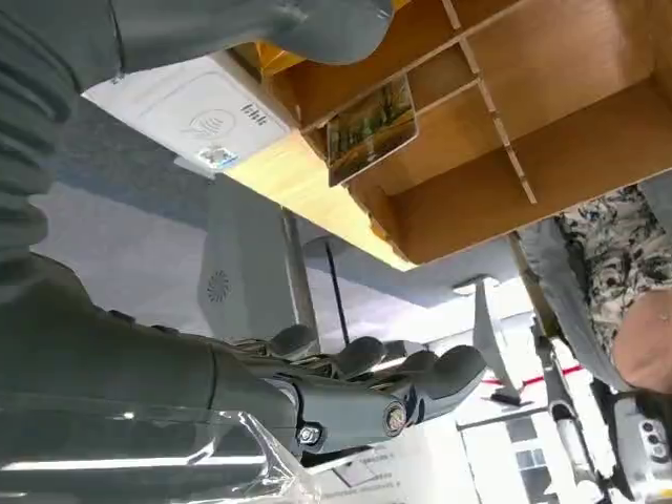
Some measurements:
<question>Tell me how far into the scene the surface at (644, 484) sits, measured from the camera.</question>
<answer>1.48m.</answer>
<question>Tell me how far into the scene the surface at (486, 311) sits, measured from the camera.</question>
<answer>3.65m.</answer>
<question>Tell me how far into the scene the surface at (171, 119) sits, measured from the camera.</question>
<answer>0.29m.</answer>
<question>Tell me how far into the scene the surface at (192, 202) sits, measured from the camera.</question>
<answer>1.84m.</answer>
